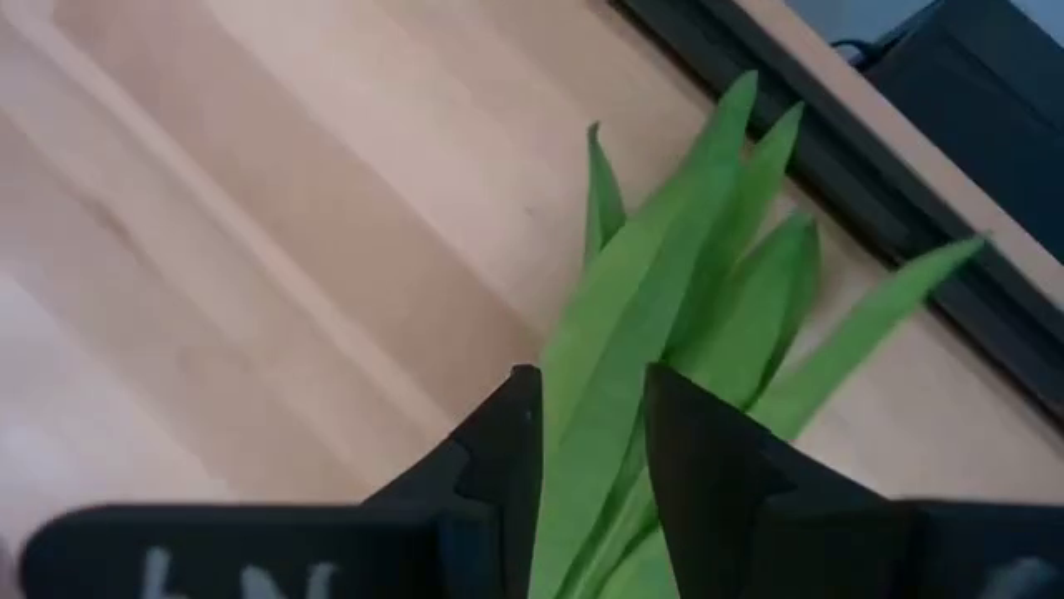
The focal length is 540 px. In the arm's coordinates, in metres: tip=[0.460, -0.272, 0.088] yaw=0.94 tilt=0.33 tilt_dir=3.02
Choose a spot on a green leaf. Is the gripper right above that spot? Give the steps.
Green leaf: at (785, 408)
Spot straight below the gripper: (594, 347)
Offset right in the picture ≈ 0.058 m
Offset up in the picture ≈ -0.020 m
Picture right, in the arm's axes = (cos(yaw), sin(yaw)) = (cos(0.94), sin(0.94)) = (0.590, 0.808)
Picture up, in the arm's axes = (-sin(yaw), cos(yaw)) = (-0.808, 0.590)
Move = offset right * picture right + offset up * picture up = 0.058 * (0.590, 0.808) + (-0.020) * (-0.808, 0.590) = (0.050, 0.035) m
New position = tip + move = (0.460, -0.272) + (0.050, 0.035) = (0.510, -0.237) m
Length of the move = sqrt(0.050^2 + 0.035^2) = 0.061 m
Lined up (within 0.02 m)? 0.061 >= 0.02, so no
